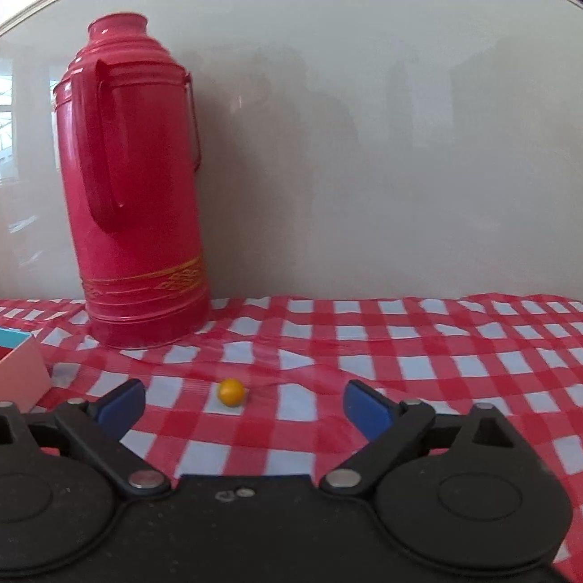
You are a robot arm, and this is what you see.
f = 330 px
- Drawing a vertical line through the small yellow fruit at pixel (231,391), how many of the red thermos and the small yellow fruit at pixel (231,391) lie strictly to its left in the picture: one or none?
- One.
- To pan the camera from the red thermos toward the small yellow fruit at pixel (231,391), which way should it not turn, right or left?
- Left.
